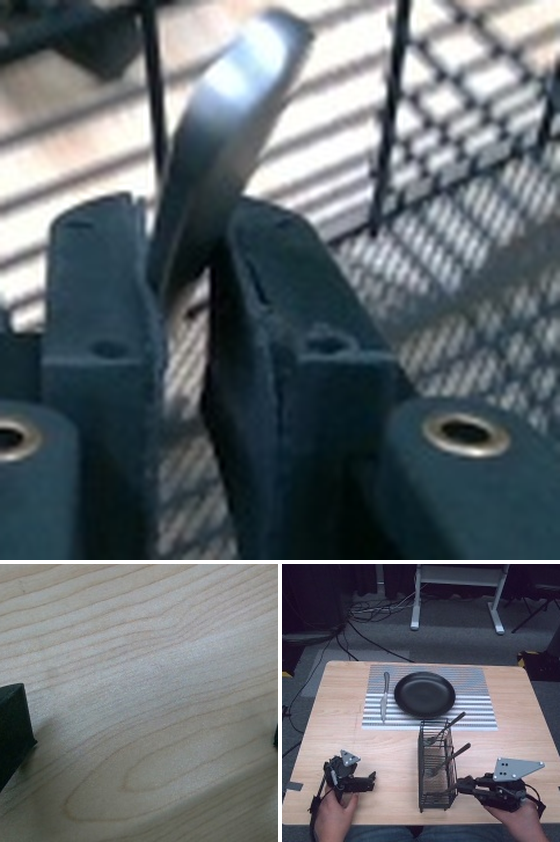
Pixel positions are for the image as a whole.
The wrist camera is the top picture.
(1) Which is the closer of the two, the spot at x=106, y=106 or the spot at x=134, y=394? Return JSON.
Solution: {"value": "spot at x=134, y=394"}
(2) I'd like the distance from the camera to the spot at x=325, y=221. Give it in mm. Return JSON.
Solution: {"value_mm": 305}
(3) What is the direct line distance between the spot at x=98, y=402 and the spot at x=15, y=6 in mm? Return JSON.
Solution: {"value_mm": 262}
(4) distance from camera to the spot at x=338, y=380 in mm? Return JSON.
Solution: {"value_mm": 77}
